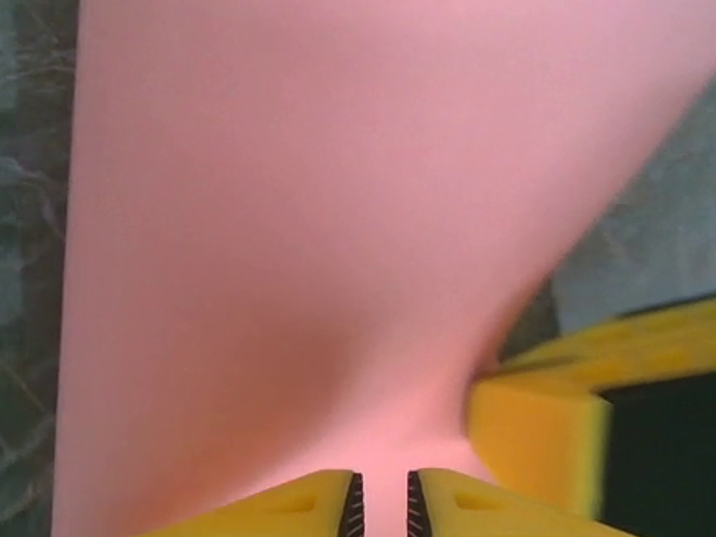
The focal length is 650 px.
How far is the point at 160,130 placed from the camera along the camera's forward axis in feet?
0.31

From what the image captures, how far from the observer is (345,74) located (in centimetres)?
11.1

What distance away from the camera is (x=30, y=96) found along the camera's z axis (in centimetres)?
8.7

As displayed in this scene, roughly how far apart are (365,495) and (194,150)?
7.1 centimetres

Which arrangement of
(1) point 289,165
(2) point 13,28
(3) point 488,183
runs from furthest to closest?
(3) point 488,183 → (1) point 289,165 → (2) point 13,28

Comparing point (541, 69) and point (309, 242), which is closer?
point (309, 242)

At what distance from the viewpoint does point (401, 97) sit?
0.12 metres

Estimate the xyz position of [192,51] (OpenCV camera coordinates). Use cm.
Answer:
(-2.5, -3.2, 9.7)

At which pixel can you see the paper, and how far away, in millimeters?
[353,158], 114 millimeters

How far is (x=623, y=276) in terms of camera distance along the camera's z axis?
16.7cm

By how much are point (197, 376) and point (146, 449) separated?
0.01 meters

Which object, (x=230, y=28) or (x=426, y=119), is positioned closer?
(x=230, y=28)

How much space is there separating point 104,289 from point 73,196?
1.4 cm

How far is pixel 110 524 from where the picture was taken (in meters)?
0.10

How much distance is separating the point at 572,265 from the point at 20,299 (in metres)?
0.12

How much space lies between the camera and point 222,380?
0.10 meters

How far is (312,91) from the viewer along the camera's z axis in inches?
4.24

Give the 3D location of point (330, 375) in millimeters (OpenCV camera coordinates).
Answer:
(-5, 19, 116)
